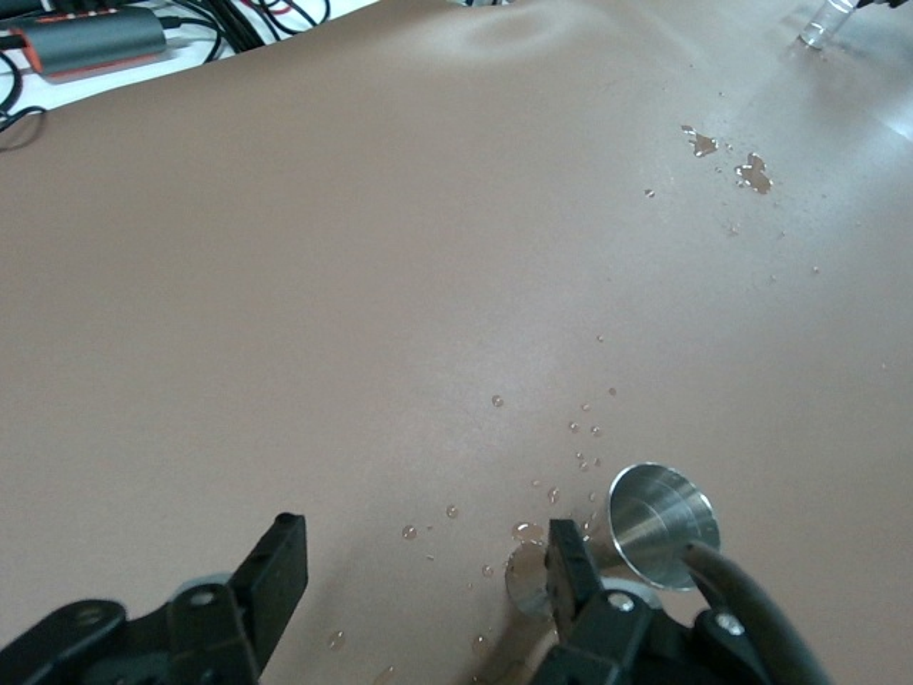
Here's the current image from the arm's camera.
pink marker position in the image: no pink marker in this image
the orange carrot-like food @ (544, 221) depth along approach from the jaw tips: not found
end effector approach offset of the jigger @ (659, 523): 59 mm
